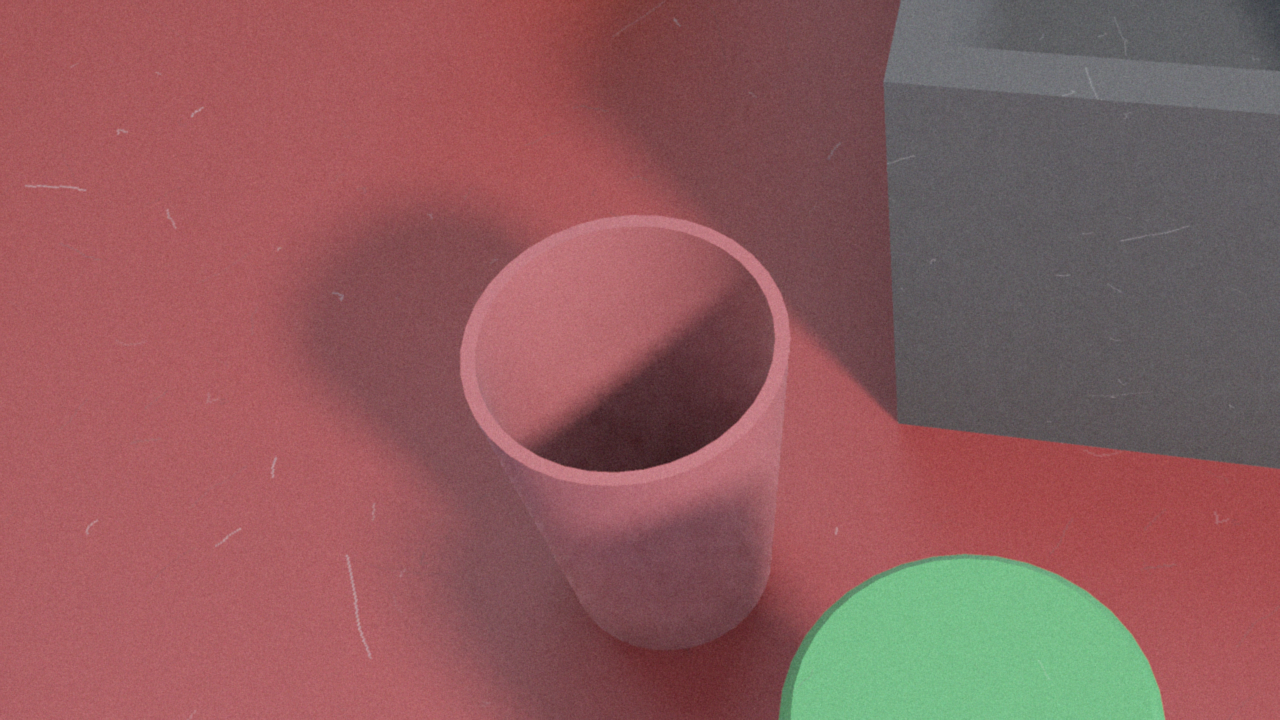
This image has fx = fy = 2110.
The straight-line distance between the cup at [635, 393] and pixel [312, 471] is 9 cm.
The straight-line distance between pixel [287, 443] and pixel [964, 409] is 17 cm.
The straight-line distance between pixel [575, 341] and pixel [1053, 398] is 11 cm.
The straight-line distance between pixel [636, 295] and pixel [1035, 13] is 18 cm.
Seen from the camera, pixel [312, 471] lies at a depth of 52 cm.
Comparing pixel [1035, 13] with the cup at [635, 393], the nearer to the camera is the cup at [635, 393].
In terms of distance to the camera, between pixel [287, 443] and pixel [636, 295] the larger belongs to pixel [287, 443].
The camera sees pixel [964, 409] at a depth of 49 cm.
